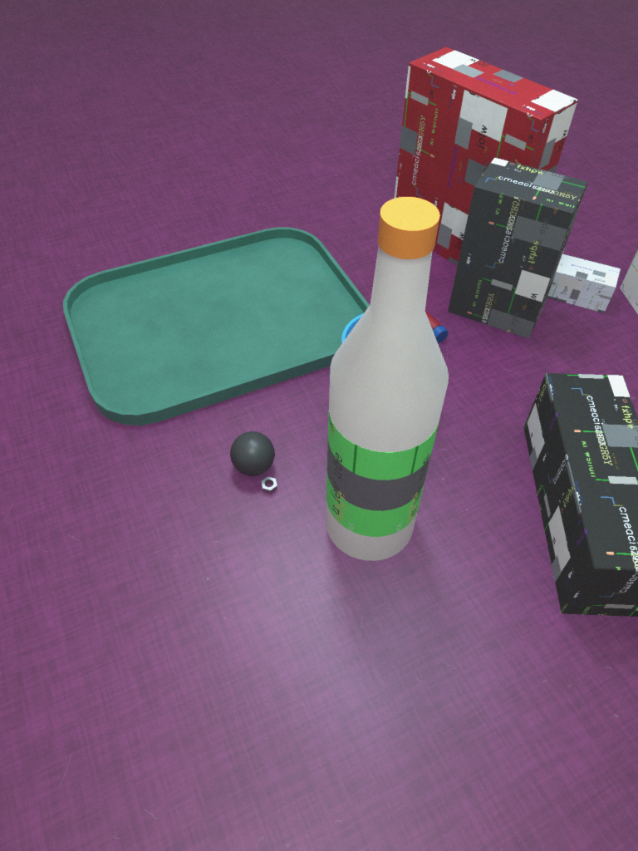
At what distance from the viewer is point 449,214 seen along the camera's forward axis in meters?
0.753

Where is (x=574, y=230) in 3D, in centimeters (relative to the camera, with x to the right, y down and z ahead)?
(32.7, -25.0, 83.6)

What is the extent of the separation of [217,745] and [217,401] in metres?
0.315

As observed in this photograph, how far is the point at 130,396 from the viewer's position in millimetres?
647

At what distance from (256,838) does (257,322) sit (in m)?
0.482

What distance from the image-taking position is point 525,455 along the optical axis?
0.609 metres

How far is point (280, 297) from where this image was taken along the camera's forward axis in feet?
2.442

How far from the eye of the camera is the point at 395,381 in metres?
0.385

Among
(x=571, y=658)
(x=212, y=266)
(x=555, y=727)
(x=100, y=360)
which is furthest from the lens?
(x=212, y=266)

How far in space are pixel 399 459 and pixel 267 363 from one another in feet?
0.927

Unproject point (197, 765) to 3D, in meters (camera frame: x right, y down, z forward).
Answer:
(-0.082, 0.231, 0.442)

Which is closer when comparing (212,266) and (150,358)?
(150,358)

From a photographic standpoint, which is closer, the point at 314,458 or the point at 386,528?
the point at 386,528

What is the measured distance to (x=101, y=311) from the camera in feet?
2.384

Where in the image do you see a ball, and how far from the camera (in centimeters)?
(252, 453), 56.3 centimeters

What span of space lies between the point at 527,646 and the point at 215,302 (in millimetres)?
479

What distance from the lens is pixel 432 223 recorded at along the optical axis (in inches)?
12.76

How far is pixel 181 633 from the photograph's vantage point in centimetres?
50.0
